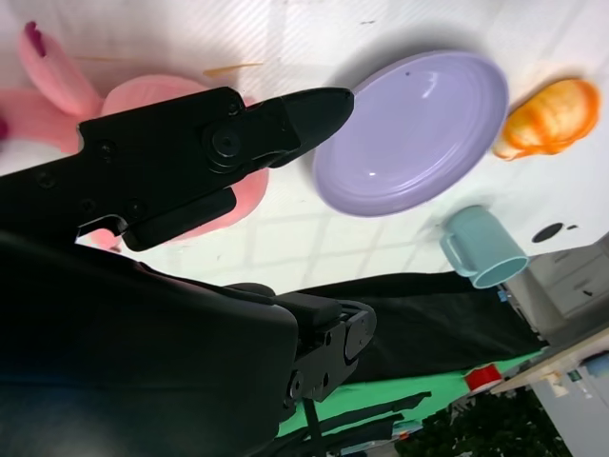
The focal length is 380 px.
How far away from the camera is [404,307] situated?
1.00 metres

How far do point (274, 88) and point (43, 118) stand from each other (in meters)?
0.16

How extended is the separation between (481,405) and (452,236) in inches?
185.47

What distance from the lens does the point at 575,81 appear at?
363 mm

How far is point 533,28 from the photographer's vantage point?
0.32 metres

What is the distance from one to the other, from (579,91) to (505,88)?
9.0 cm

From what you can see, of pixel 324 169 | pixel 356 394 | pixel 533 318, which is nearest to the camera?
pixel 324 169

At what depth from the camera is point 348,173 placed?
39.3cm

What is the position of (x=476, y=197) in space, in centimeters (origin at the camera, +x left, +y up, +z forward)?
(-23.1, 4.6, 51.2)

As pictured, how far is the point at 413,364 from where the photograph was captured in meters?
0.92

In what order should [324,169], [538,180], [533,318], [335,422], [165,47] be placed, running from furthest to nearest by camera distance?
[533,318] → [335,422] → [538,180] → [324,169] → [165,47]

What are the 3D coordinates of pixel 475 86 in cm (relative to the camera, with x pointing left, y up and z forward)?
(-15.3, 13.2, 34.0)

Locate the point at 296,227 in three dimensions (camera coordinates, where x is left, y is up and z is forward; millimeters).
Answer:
(13, 5, 450)

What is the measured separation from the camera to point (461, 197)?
0.50 meters

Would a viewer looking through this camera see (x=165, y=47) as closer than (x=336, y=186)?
Yes

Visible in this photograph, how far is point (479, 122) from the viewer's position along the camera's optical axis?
37.4 cm

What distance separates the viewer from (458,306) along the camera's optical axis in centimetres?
105.2

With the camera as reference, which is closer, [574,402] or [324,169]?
[324,169]

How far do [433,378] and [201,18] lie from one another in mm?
947

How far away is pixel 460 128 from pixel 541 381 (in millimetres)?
2540

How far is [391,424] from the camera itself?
1333mm

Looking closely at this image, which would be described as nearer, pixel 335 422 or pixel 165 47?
pixel 165 47

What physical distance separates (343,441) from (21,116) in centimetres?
133.2
